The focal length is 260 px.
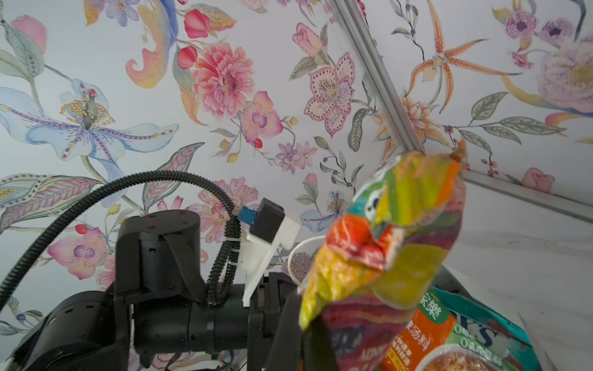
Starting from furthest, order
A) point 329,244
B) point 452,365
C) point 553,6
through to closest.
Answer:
point 553,6 → point 452,365 → point 329,244

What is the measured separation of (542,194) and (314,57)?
1.703 feet

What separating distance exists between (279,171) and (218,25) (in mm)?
304

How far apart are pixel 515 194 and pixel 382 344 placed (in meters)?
0.593

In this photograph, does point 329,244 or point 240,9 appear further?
point 240,9

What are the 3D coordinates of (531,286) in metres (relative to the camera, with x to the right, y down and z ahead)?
(0.370, 0.146, 0.411)

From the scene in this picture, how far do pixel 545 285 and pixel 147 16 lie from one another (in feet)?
2.475

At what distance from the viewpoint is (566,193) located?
46.1 cm

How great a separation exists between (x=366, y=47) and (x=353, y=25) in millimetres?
57

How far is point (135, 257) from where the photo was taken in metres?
0.228

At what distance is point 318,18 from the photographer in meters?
0.517

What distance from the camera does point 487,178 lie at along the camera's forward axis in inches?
22.65

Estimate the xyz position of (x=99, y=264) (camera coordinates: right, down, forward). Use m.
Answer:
(-0.378, 0.141, 0.508)

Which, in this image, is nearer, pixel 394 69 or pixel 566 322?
pixel 566 322

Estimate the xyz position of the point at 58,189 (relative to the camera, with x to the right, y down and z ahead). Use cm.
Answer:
(-40.6, 0.6, 44.2)

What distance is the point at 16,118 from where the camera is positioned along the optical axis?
0.390 m

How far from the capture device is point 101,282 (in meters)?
0.518

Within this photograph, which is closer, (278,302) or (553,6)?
(278,302)

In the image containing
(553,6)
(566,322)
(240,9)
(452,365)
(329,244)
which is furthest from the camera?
(240,9)

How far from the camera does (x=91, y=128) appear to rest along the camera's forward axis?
0.430 metres

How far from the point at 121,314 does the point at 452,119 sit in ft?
2.078

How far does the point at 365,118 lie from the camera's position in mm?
644

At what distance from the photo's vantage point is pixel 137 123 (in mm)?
453
